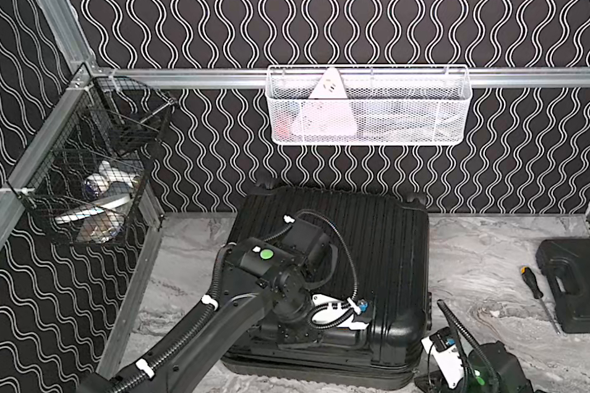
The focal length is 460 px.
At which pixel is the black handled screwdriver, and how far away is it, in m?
(530, 277), 1.079 m
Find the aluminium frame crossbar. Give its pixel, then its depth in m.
(103, 76), 0.927 m
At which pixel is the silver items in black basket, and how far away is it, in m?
(107, 192), 0.875 m
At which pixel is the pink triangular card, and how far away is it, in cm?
(328, 112), 88.5 cm
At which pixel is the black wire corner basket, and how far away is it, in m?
(85, 182), 0.855 m
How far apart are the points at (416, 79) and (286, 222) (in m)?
0.475
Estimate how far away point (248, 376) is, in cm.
91.0
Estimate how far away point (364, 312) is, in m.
0.693
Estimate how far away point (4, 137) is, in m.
0.724
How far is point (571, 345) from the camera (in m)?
0.984
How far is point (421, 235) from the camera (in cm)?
89.9
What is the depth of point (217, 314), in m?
0.502
